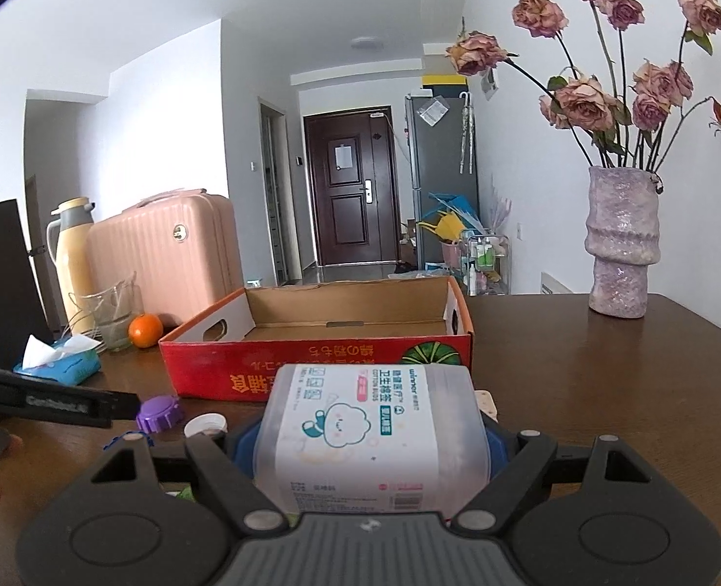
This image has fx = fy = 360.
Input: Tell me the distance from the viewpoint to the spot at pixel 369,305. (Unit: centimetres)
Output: About 54.6 centimetres.
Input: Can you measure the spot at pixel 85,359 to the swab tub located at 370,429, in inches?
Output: About 21.2 inches.
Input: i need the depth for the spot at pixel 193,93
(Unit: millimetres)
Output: About 2499 millimetres.
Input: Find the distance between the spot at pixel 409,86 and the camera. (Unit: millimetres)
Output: About 4206 millimetres.
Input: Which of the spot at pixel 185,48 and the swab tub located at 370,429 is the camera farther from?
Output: The spot at pixel 185,48.
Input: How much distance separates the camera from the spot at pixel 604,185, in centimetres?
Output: About 45.0 centimetres.
